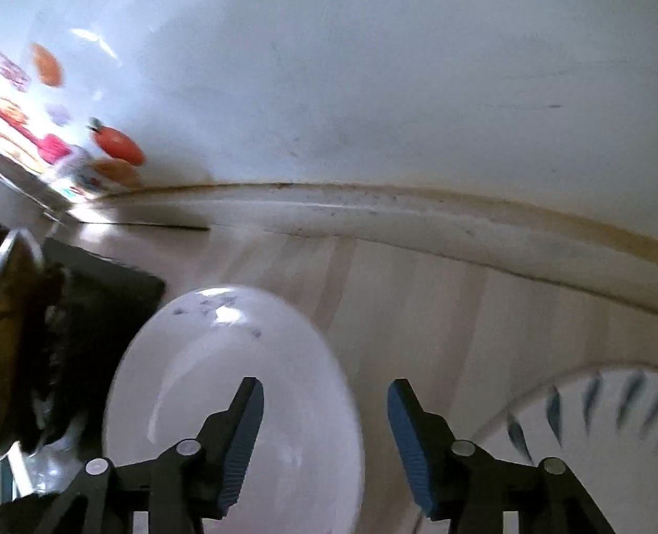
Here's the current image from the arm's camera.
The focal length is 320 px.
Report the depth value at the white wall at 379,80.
4.3 inches
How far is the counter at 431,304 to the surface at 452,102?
4.4 inches
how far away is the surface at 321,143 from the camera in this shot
6.2 inches
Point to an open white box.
not found
